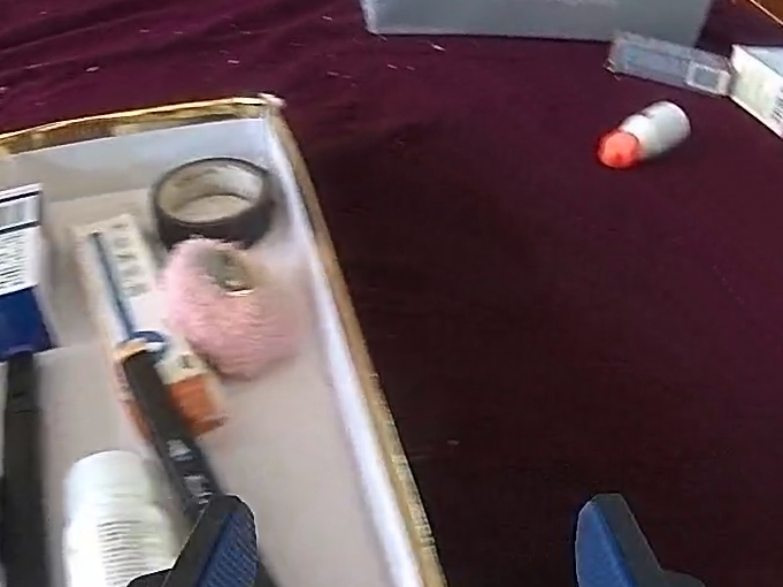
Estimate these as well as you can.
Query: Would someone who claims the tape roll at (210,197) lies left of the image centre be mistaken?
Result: no
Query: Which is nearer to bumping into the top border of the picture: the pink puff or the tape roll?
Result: the tape roll
